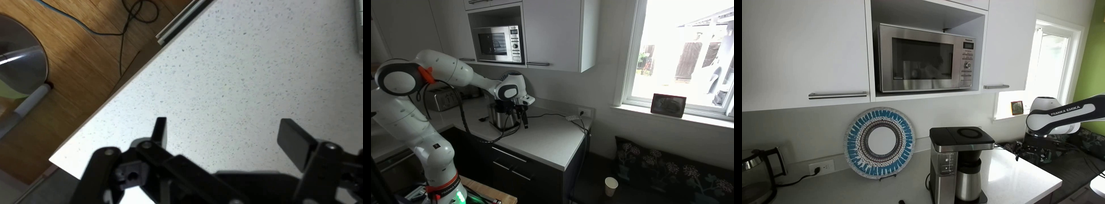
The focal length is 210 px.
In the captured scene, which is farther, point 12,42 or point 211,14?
point 12,42

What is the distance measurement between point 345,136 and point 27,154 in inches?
68.01

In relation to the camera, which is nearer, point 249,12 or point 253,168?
point 249,12

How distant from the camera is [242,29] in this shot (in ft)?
0.972

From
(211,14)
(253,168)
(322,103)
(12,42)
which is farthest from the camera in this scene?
(12,42)

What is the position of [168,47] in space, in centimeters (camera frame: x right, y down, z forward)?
(-2.1, -8.0, 30.0)

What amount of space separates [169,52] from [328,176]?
254 mm

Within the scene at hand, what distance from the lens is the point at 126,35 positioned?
3.699ft

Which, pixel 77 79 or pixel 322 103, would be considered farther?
pixel 77 79

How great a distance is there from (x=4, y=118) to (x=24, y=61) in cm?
31.5

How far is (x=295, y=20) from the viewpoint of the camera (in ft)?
0.973

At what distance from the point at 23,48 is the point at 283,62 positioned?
4.185ft

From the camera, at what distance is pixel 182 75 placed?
1.045ft

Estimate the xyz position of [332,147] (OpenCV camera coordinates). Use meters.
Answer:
(0.081, 0.024, 0.113)

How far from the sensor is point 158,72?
0.314m

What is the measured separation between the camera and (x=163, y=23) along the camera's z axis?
110.9 cm

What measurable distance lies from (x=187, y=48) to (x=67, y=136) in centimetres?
135.2

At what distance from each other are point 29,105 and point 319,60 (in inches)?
50.72

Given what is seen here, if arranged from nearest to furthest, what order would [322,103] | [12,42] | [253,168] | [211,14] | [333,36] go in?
[211,14]
[333,36]
[322,103]
[253,168]
[12,42]

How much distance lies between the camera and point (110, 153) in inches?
4.10

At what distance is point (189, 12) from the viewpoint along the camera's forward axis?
0.331 metres

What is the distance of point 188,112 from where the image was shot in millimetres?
346

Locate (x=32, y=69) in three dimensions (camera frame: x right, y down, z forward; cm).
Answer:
(-82.6, -18.2, 113.9)
